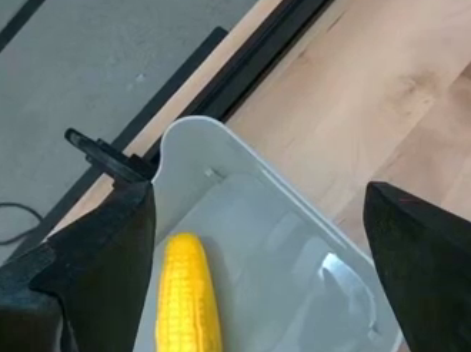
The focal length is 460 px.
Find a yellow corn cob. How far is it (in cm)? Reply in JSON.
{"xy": [189, 339], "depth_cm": 24.1}
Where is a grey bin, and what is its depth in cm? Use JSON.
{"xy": [306, 315], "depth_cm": 25.8}
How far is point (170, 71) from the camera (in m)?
1.370
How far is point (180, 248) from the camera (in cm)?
26.6
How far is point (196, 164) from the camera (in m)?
0.268
